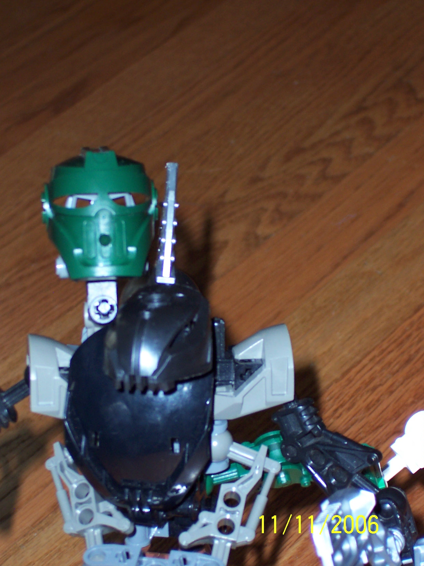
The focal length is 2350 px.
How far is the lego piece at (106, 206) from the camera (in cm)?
63.2
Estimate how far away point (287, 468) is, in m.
0.721
